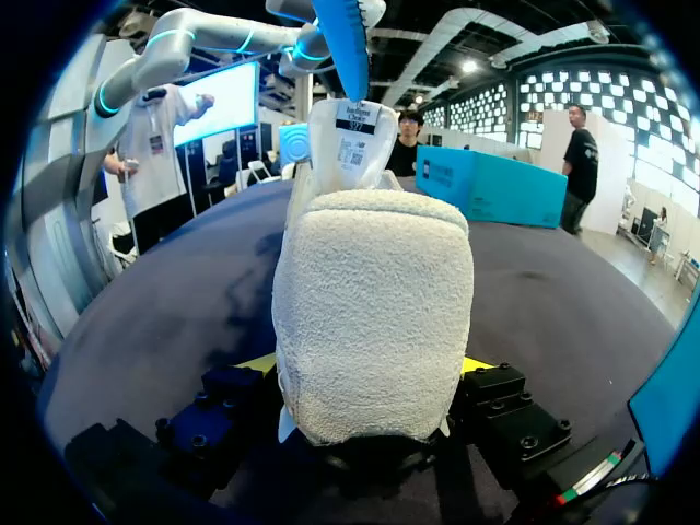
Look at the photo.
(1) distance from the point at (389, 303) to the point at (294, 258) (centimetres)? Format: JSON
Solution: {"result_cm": 3.0}
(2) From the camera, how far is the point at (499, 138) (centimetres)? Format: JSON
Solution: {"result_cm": 488.7}
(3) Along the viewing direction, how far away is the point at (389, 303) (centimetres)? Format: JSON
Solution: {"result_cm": 6.3}
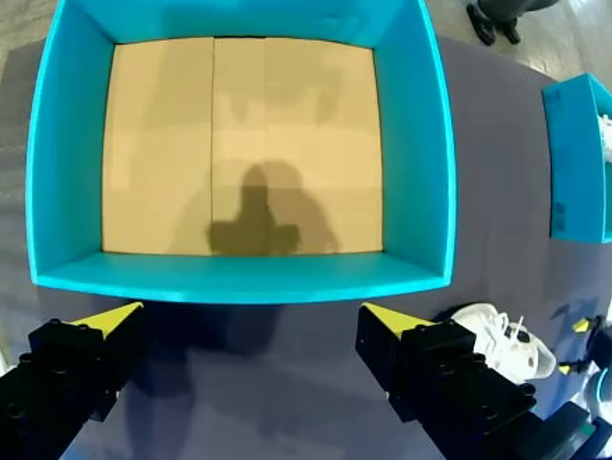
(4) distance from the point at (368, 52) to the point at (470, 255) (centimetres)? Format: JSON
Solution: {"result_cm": 32.7}
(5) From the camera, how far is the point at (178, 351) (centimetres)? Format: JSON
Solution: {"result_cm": 34.2}
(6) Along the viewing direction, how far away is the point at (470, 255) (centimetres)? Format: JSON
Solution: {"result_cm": 40.6}
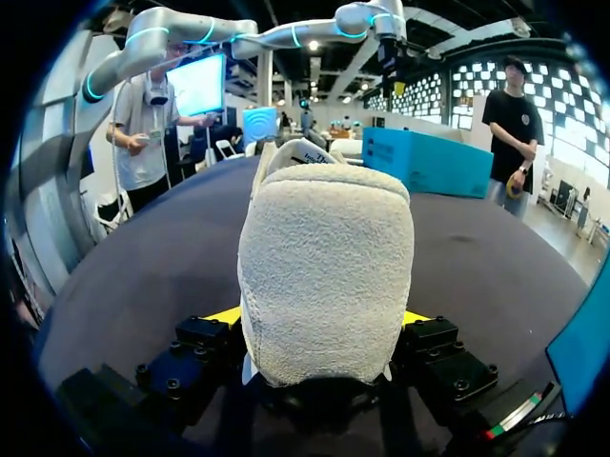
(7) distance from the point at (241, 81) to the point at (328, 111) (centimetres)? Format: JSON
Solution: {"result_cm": 276.2}
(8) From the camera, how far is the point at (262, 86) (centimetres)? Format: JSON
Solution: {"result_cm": 425.5}
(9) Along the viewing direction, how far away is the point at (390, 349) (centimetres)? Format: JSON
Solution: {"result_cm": 6.4}
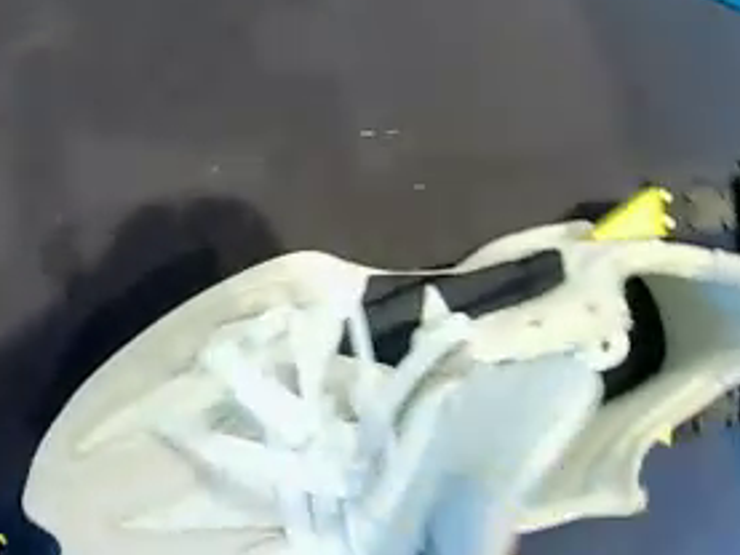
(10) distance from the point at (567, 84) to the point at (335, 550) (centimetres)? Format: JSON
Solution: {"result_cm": 25.8}
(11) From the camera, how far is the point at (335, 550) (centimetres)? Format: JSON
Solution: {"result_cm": 15.3}
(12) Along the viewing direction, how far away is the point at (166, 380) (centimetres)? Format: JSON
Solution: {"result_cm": 16.0}
